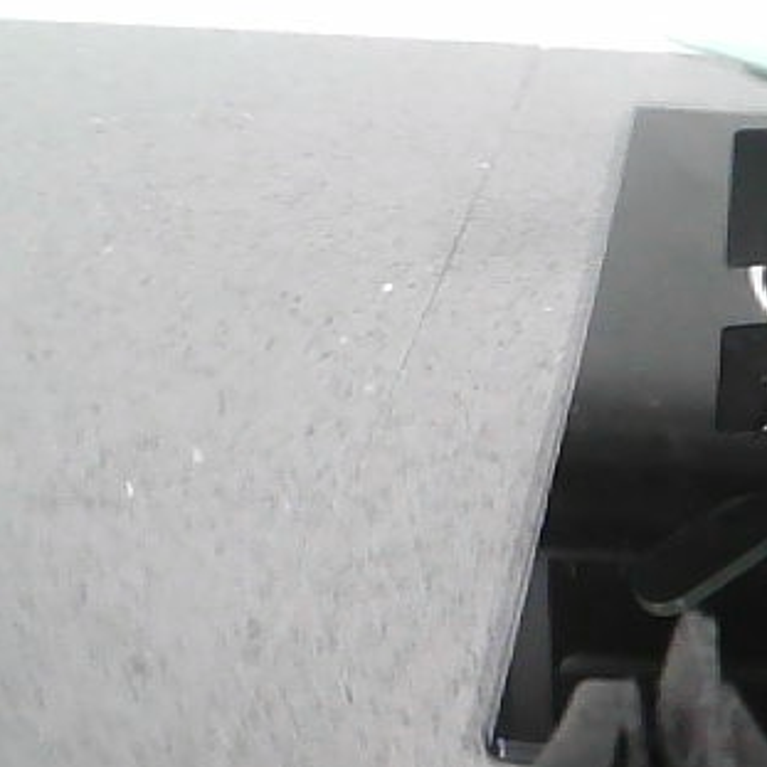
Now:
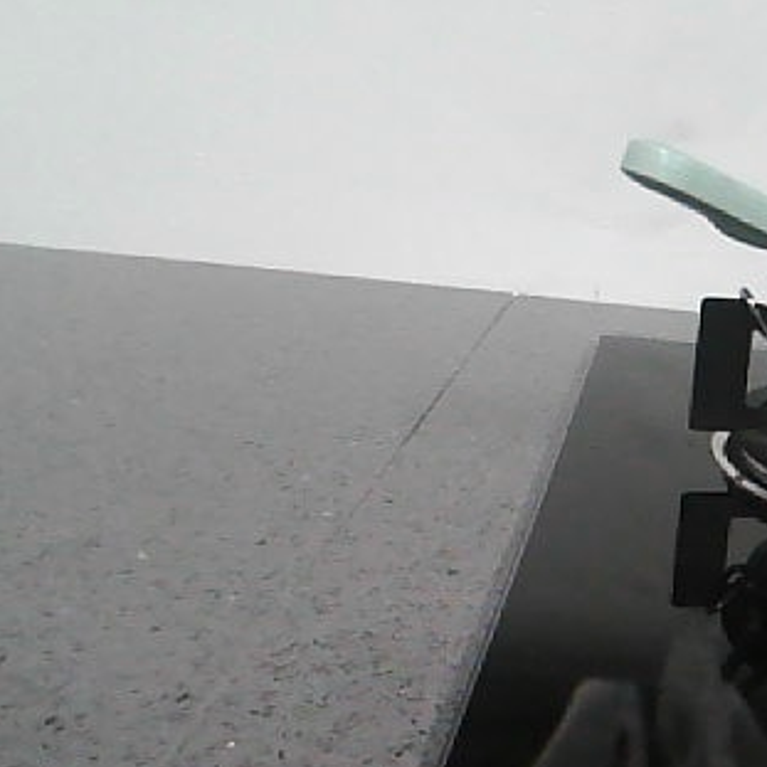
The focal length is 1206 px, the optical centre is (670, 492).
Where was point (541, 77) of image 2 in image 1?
out of view
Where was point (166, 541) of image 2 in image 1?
[218, 435]
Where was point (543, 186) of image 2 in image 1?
out of view
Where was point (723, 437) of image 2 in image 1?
[760, 271]
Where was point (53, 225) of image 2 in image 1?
[53, 1]
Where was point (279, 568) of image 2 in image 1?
[329, 463]
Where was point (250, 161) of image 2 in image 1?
out of view
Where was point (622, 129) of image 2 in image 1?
out of view
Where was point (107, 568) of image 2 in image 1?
[166, 474]
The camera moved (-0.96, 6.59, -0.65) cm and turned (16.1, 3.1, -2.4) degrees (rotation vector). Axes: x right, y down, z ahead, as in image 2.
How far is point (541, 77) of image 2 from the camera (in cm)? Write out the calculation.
Match in image 1: out of view, so can't triangulate
Estimated depth ≈ 68.8 cm
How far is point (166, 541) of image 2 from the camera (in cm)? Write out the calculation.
Match in image 1: (218, 435)
Lens distortion: small
Corrected for the turn = (218, 435) rotated by (-16.1, -3.1, 2.4) degrees = (125, 760)
Shift in y = 760 - 541 = 219 px
Pixels from centre = 760 - 492 = 268 px
Depth = (focal length · move down - pixels from centre · move ahead) / shift = (1206 · 6.59 - 268 · (-0.65)) / 219 = (7947.54 - (-174.2)) / 219 = 8121.74 / 219 = 37.1 cm
